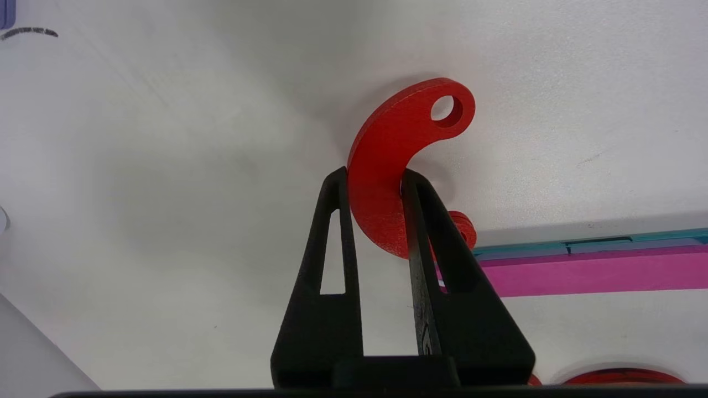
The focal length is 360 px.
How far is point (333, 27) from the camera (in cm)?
12.3
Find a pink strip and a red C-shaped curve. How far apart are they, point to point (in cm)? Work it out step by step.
Pink strip: pixel (670, 268), depth ≈ 13.8 cm
Red C-shaped curve: pixel (399, 130), depth ≈ 11.9 cm
Difference across the image ≈ 12.0 cm
Depth difference = 13.8 - 11.9 = 1.9 cm
Distance = sqrt(difference across the image^2 + depth difference^2) = sqrt(12.0^2 + 1.9^2) = 12.1 cm
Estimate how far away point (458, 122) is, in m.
0.121
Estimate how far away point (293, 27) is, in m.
0.125
